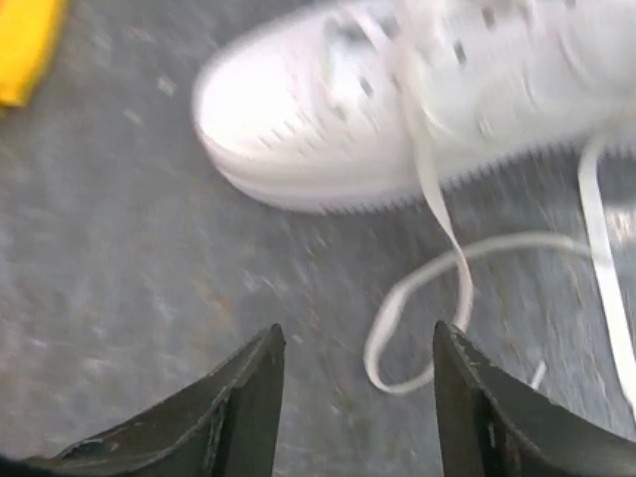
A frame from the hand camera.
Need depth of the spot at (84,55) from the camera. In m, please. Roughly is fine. 0.37 meters.
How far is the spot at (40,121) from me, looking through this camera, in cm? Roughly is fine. 37 centimeters.
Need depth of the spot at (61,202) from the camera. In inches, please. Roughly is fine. 14 inches.
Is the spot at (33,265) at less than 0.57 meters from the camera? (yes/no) Yes.
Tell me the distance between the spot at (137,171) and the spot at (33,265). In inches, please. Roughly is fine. 3 inches.
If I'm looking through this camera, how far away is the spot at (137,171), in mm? 340 millimeters.
